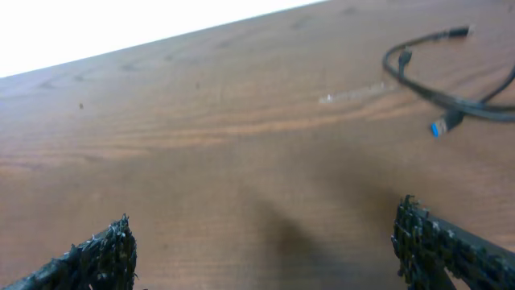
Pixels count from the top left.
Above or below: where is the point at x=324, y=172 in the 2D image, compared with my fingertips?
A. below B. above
B.

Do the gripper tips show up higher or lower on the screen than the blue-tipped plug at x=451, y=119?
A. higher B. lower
B.

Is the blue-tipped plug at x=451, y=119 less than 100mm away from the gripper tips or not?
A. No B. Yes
A.

